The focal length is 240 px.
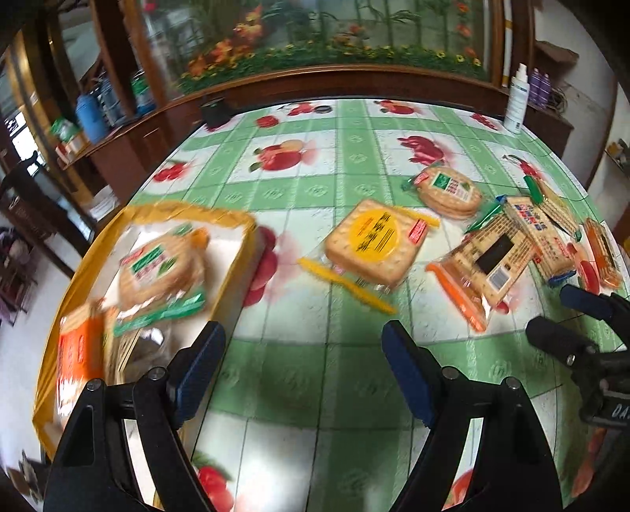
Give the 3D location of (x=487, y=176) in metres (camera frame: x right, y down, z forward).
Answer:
(0.247, -0.110, 0.242)

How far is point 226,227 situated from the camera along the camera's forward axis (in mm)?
208

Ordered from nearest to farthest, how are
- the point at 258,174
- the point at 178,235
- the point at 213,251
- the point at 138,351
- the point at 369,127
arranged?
the point at 138,351 → the point at 178,235 → the point at 213,251 → the point at 258,174 → the point at 369,127

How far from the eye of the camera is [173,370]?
7.2 centimetres

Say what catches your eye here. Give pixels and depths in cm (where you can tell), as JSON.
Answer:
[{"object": "round green-label cracker pack", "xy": [162, 272], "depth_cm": 15.7}, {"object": "orange pack", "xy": [79, 355]}, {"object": "yellow tray", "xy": [236, 221], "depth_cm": 19.6}, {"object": "yellow-label square pack", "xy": [374, 240], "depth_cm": 17.9}]

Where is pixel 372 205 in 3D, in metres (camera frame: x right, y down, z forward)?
(0.061, -0.046, 0.203)

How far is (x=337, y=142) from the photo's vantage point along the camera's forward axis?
317mm

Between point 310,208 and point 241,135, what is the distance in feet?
0.83

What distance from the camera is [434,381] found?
0.220 feet

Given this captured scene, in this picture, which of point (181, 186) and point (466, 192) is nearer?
point (466, 192)

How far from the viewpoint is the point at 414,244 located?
0.560 ft

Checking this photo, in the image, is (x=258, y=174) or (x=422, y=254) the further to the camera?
(x=258, y=174)

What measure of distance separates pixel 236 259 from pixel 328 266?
7.3 centimetres

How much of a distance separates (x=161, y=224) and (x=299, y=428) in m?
0.23

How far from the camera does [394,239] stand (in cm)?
17.6

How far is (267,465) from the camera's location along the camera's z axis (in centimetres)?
11.0

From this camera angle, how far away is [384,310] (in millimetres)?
165

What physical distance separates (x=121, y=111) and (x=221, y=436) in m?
1.64
